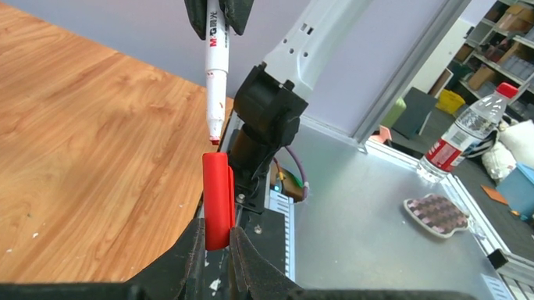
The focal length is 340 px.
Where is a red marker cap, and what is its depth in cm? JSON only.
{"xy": [218, 176], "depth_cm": 14.2}
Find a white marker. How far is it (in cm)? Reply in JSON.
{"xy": [216, 29], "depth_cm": 13.8}
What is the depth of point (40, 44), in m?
0.60
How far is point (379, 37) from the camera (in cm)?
65.9
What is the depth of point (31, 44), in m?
0.59
